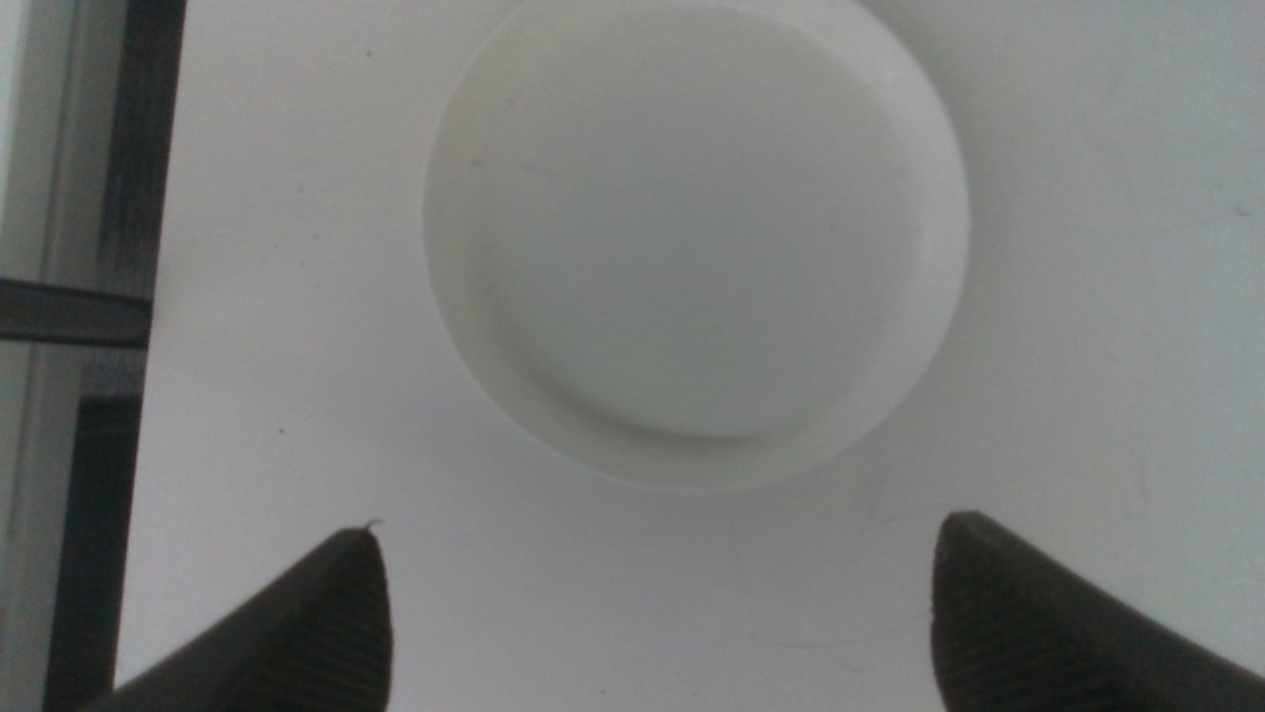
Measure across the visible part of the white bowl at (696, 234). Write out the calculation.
Real span ≈ 18.3 cm
Opposite edges: (423, 245), (967, 245)
Span in the image = 967 - 423 = 544 px
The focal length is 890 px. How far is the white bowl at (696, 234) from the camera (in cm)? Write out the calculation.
Depth = focal length · real span / span in the image = 890 · 18.3 / 544 = 29.9 cm
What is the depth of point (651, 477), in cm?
30.0
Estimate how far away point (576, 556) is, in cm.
30.9
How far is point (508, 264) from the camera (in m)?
0.31
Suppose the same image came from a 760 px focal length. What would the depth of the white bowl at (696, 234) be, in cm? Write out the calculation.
Depth = focal length · real span / span in the image = 760 · 18.3 / 544 = 25.6 cm
